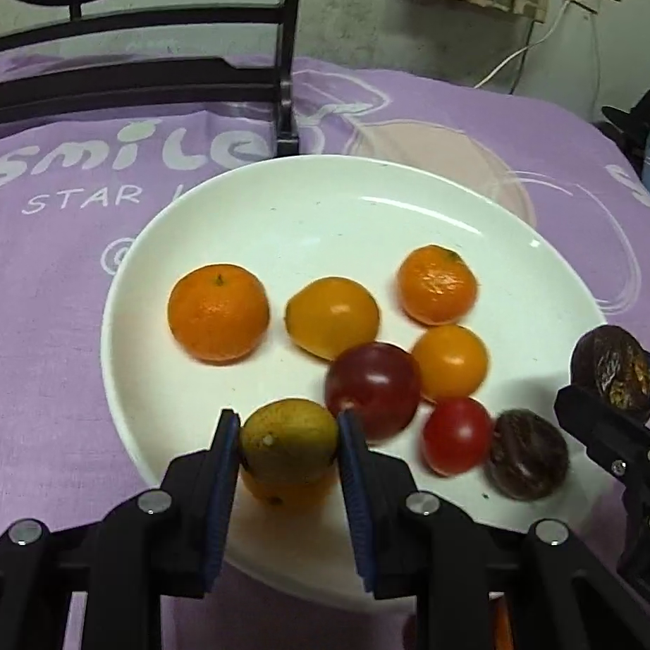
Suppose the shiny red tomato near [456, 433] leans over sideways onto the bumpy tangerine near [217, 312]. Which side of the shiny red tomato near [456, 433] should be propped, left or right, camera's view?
left
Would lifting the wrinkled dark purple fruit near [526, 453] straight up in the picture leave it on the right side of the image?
yes
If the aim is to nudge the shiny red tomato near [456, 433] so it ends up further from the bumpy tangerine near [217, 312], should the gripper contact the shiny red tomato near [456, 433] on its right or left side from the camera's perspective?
left
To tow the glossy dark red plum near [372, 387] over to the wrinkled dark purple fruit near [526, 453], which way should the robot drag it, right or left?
right
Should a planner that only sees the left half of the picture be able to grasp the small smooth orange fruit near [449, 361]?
no
